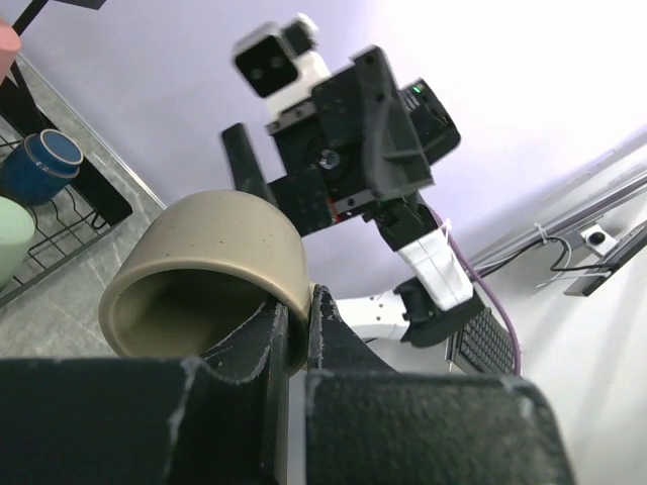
**Question:** Which one is deeper in the image, pixel (188, 38) or pixel (264, 233)?
**Answer:** Pixel (188, 38).

**Question:** Which one is deeper in the image, pixel (147, 53) or pixel (380, 248)?
**Answer:** Pixel (380, 248).

**Question:** Length of the straight line joining pixel (188, 38) and pixel (147, 53) in cm? Round it.
**Answer:** 8 cm.

